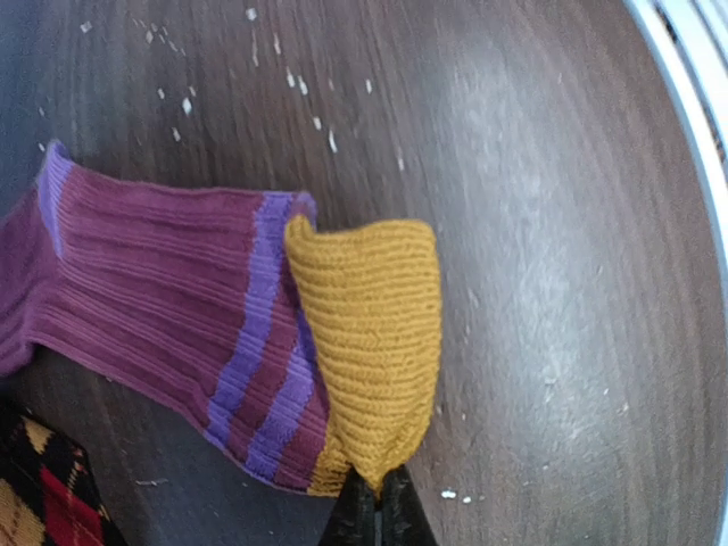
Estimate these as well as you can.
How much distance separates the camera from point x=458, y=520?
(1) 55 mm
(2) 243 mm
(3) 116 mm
(3) 116 mm

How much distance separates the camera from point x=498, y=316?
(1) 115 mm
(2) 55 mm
(1) 115 mm

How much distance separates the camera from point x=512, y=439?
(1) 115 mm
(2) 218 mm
(1) 115 mm

